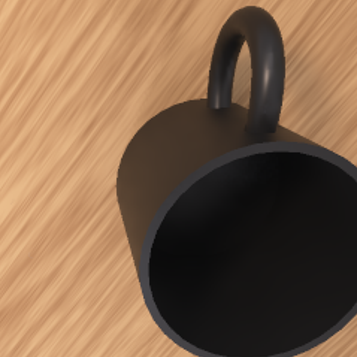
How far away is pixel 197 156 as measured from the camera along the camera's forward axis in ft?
0.540

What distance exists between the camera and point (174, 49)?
0.231 metres

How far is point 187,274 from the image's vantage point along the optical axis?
23.7cm

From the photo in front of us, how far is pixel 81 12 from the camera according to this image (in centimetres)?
21.8

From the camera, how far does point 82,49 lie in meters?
0.222

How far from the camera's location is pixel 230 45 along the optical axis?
0.658 ft
